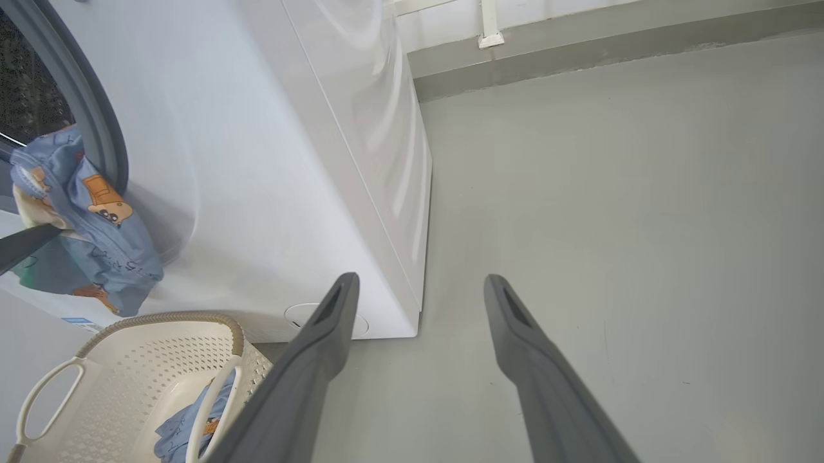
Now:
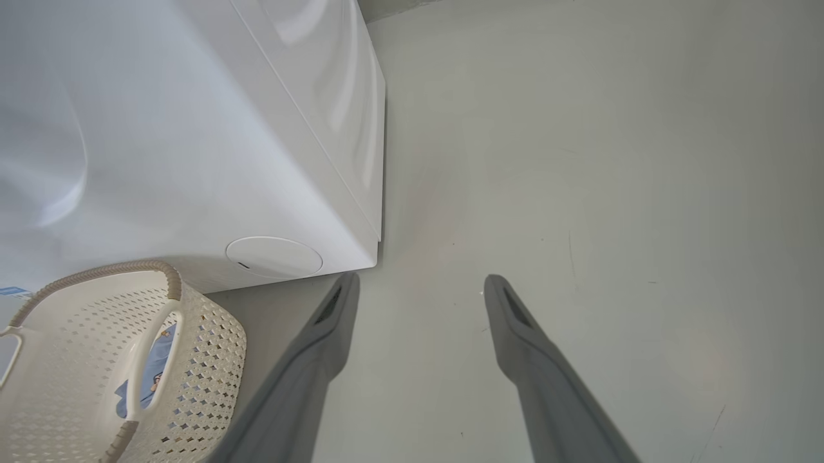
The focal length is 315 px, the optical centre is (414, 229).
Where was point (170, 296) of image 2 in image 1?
[234, 351]
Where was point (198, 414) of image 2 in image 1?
out of view
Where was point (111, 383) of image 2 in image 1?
[149, 420]
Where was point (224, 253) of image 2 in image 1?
[281, 313]
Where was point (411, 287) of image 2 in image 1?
[447, 362]
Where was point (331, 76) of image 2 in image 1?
[394, 167]
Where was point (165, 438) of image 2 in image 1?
out of view
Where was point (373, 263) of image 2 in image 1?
[414, 333]
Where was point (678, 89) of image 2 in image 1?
[710, 190]
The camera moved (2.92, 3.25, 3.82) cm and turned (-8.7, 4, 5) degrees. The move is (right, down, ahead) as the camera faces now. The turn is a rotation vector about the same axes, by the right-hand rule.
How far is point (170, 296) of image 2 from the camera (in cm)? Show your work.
Same point in image 1: (234, 351)
Lens distortion: too large to triangulate
Estimated depth ≈ 29.3 cm
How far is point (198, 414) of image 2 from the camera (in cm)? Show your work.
Same point in image 1: out of view, so can't triangulate
Estimated depth ≈ 30.0 cm
